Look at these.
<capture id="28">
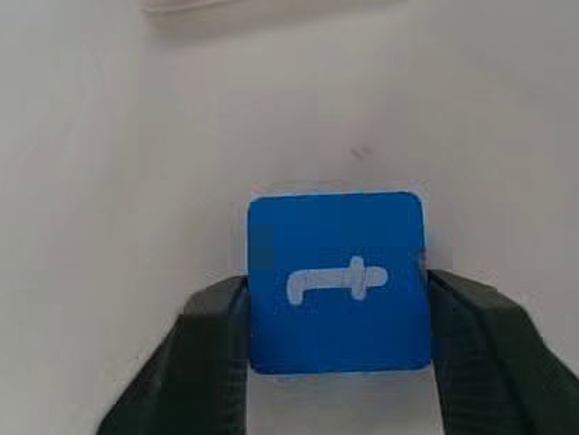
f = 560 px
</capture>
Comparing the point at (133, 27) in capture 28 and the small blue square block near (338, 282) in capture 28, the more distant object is the point at (133, 27) in capture 28.
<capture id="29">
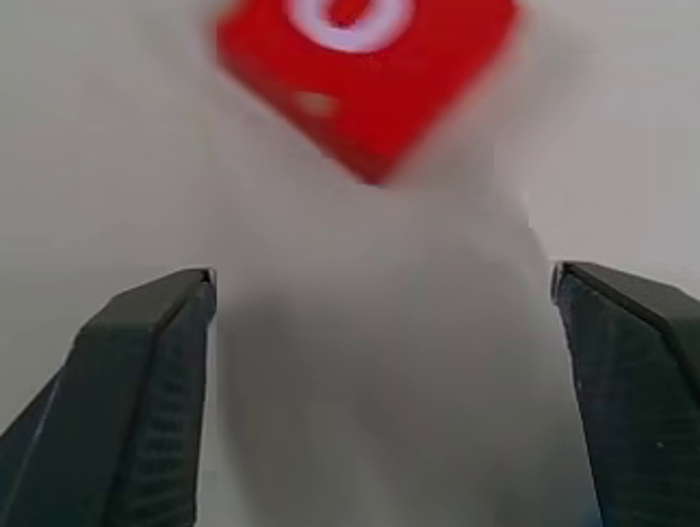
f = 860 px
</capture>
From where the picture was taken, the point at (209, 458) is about 4.4 inches away.
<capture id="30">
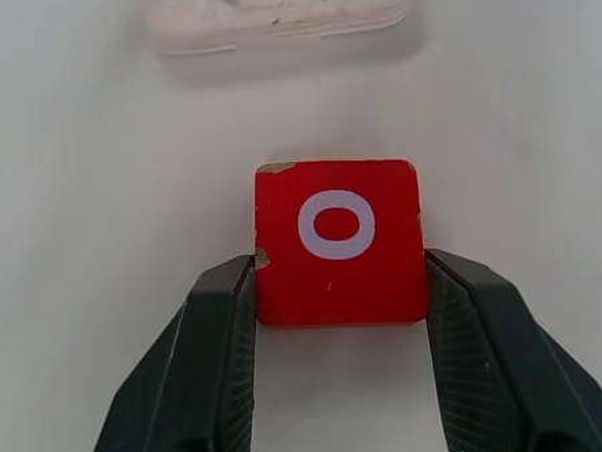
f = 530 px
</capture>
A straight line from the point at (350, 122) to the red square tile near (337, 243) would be 1.7 inches long.
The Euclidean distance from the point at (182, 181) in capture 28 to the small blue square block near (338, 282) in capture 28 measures 2.0 inches.
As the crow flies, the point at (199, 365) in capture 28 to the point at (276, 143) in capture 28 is 2.8 inches.
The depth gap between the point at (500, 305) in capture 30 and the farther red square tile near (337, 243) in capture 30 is 1.0 inches.
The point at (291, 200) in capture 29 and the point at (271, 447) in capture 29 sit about 1.4 inches from each other.
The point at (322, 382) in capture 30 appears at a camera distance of 4.2 inches.
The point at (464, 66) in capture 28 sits 5.1 inches from the camera.
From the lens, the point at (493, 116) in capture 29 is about 5.1 inches away.
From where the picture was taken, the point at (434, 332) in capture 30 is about 3.6 inches away.
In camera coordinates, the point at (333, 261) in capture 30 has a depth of 3.7 inches.
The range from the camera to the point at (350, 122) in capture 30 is 5.0 inches.
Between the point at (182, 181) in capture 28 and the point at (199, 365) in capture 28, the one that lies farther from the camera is the point at (182, 181) in capture 28.
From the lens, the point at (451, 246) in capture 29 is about 4.8 inches away.
